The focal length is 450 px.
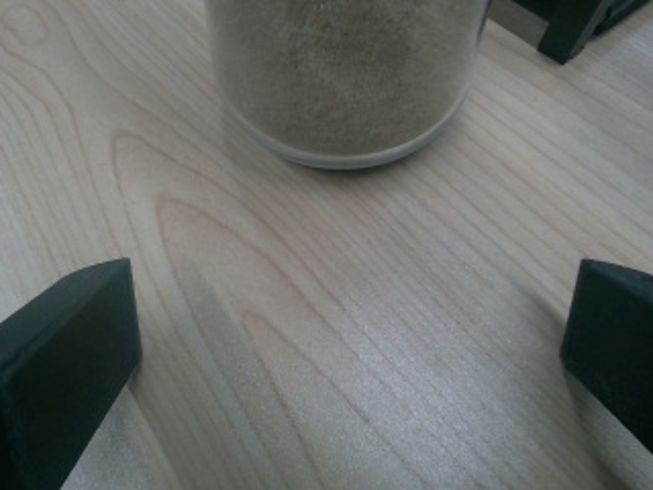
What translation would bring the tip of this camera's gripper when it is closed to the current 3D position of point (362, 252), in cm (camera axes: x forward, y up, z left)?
(1.8, 0.4, -0.6)

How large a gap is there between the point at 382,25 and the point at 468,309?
0.247 ft

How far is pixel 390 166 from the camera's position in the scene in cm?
14.5

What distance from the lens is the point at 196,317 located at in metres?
0.12

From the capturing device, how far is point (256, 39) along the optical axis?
0.356 feet

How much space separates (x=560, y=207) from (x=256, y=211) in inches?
3.66

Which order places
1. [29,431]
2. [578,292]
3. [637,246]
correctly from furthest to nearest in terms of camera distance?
1. [637,246]
2. [578,292]
3. [29,431]

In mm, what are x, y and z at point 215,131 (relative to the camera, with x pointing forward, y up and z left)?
(151, 39, 38)

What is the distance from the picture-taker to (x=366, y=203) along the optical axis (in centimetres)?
13.8

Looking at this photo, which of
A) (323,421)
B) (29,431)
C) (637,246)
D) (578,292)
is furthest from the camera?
(637,246)

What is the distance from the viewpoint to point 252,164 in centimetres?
14.5

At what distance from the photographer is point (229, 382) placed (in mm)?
113

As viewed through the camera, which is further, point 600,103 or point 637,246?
point 600,103

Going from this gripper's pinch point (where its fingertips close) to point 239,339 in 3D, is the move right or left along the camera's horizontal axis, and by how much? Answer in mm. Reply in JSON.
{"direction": "left", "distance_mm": 28}

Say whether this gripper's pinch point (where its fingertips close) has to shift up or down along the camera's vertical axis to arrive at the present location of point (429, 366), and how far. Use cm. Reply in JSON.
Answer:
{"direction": "down", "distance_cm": 2.5}

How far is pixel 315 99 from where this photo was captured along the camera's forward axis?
11.6 cm

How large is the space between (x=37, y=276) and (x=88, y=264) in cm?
1.5

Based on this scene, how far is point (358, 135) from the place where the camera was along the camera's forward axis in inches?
4.92

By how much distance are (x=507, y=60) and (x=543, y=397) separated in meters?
0.12

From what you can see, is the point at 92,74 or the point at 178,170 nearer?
the point at 178,170

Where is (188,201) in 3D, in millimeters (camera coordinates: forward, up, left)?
(138, 14, 43)

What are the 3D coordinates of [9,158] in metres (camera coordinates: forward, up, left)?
(0.146, 0.030, 0.108)

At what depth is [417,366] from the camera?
11.5 centimetres

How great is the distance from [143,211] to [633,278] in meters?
0.13

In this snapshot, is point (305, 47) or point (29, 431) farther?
point (305, 47)

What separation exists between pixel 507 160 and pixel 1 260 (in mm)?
160

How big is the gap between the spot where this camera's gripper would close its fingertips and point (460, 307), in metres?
0.04
